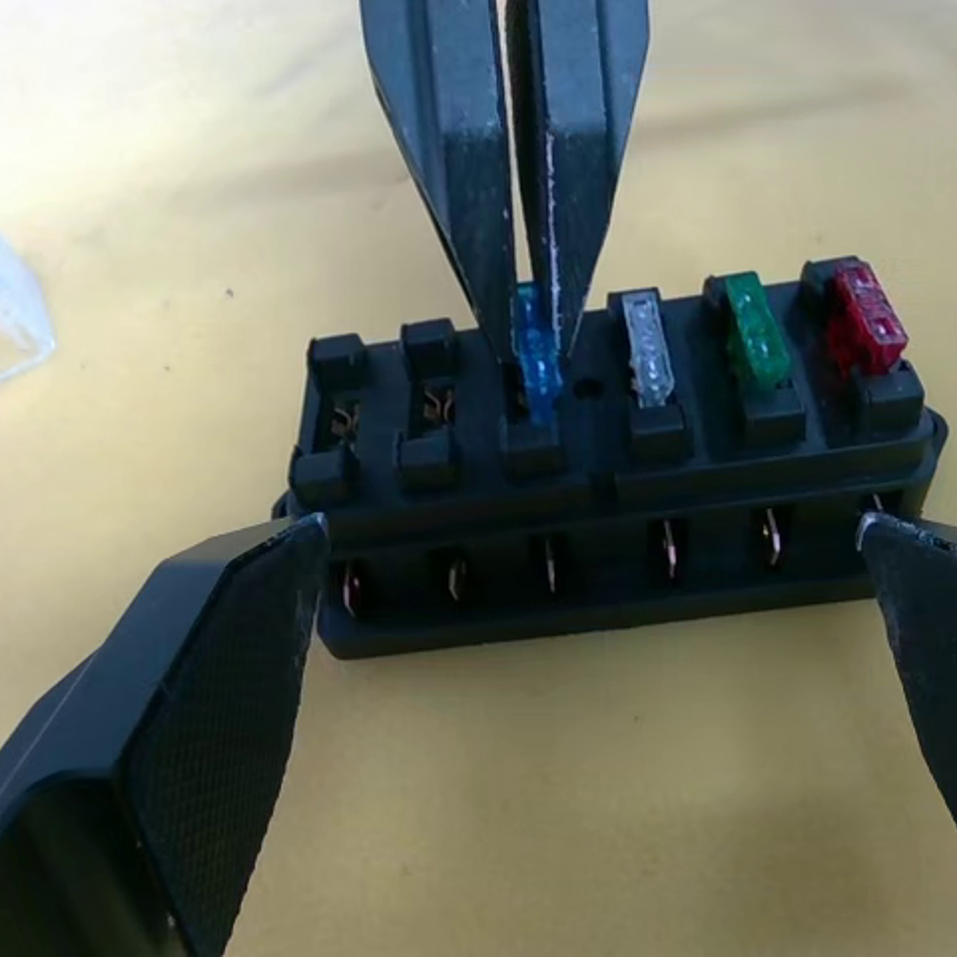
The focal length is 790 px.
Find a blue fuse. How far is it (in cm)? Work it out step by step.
Location: (535, 343)
Edges: (525, 285), (548, 420)
Size in pixels = sqrt((548 - 525)**2 + (420 - 285)**2) = 137 px
Actual size ~ 1.9 cm
Distance from the camera = focal length * actual size / size in pixels = 790 * 1.9 / 137 = 11.0 cm
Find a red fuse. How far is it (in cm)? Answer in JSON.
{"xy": [868, 337], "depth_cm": 10.8}
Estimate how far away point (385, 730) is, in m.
0.120
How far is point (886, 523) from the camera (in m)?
0.100
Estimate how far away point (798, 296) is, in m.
0.124
